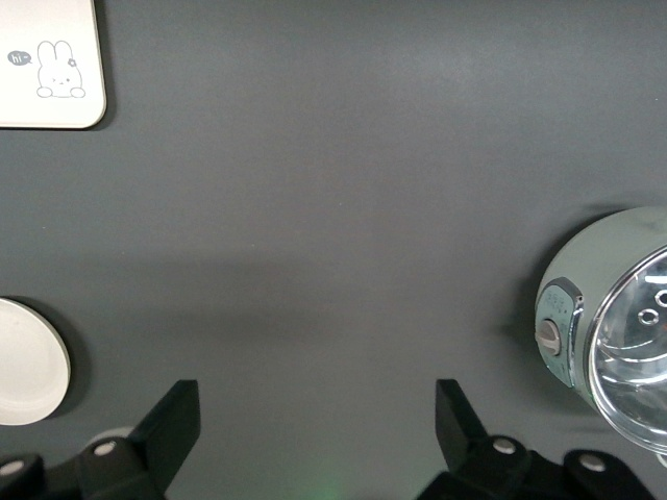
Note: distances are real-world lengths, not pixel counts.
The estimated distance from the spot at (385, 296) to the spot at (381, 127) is 0.214 metres.
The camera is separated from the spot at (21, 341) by 0.568 metres.
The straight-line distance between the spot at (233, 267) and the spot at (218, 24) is 0.291 metres.
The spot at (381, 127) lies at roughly 0.479 metres from the camera.
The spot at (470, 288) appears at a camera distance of 0.525 metres.
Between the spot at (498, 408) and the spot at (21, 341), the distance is 0.685 metres.
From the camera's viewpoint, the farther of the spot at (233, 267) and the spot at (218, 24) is the spot at (233, 267).
